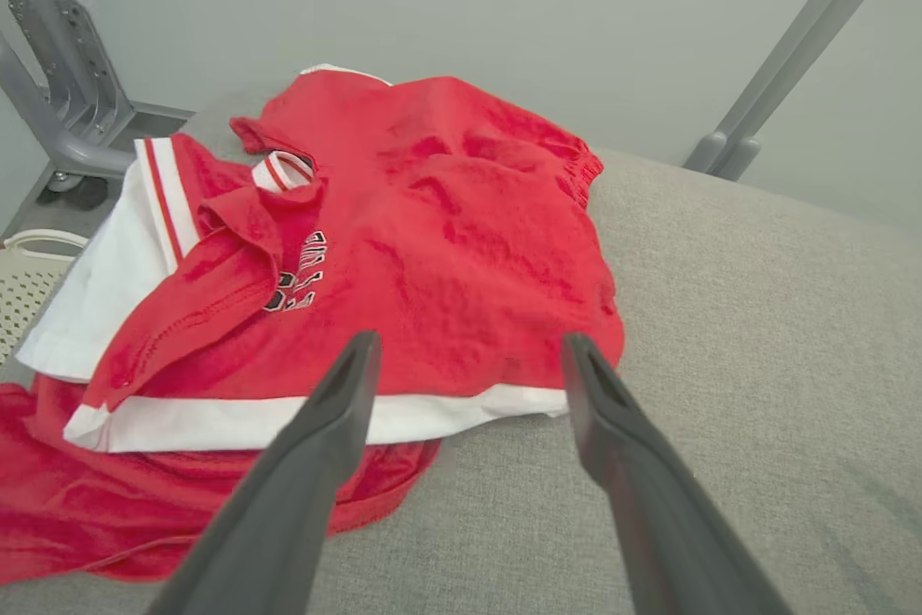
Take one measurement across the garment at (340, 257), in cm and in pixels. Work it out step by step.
Actual size ≈ 24.8 cm
Opposite edges: (75, 268), (598, 247)
Size in the image = √((598 − 75)² + (268 − 247)²) = 523 px
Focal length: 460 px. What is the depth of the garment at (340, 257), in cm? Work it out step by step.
Depth = focal length × actual size / size in the image = 460 × 24.8 / 523 = 21.8 cm
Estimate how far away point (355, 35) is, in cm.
57.1
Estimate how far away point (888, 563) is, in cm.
22.9
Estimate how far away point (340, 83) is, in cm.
36.9
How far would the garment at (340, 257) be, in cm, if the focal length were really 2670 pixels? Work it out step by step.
Depth = focal length × actual size / size in the image = 2670 × 24.8 / 523 = 126.6 cm
